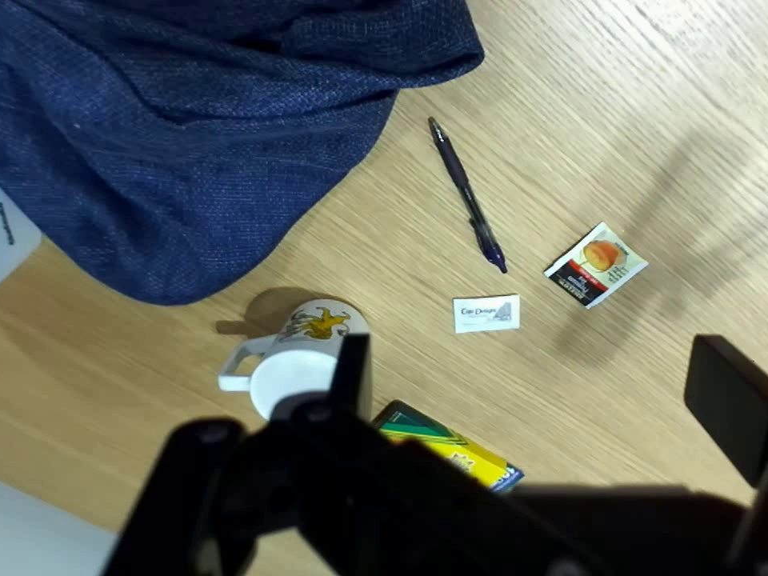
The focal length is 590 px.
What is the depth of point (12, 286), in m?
0.541
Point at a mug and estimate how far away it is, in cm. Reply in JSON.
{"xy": [294, 370], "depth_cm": 45.6}
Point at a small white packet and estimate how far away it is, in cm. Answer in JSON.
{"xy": [489, 313], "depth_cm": 51.4}
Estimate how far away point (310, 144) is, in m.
0.423
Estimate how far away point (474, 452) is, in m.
0.602
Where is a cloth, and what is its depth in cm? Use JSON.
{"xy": [179, 114], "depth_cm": 36.3}
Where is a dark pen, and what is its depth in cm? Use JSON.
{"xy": [482, 230], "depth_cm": 46.5}
